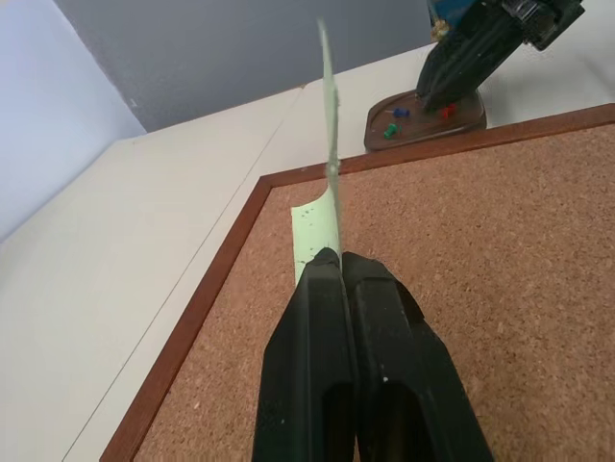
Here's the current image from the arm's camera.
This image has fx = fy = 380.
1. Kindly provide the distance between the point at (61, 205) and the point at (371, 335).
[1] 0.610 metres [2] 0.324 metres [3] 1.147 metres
[1] 0.610 metres
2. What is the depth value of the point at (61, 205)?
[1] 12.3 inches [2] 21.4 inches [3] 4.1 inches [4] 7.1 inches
[2] 21.4 inches
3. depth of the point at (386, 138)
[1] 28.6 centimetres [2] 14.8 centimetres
[1] 28.6 centimetres
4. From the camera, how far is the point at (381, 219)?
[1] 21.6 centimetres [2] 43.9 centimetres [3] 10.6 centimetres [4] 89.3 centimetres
[1] 21.6 centimetres
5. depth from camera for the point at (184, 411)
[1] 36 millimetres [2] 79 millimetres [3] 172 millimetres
[3] 172 millimetres
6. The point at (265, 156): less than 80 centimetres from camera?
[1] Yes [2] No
[1] Yes
